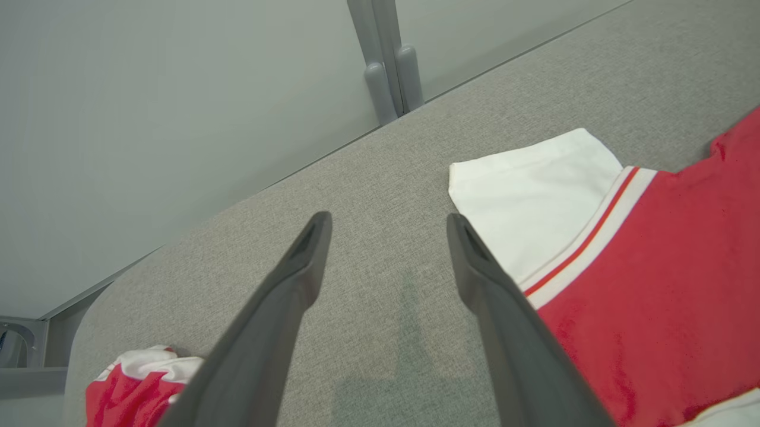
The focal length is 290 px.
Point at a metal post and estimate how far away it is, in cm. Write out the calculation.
Pixel: (386, 59)
Edges: (365, 62), (414, 51)
Span in pixels = √((414 - 365)² + (62 - 51)²) = 50 px
Actual span ≈ 9.8 cm
Depth = focal length × actual span / span in pixels = 290 × 9.8 / 50 = 56.8 cm
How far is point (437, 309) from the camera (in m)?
0.205
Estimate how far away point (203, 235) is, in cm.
28.8
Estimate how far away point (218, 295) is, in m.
0.248
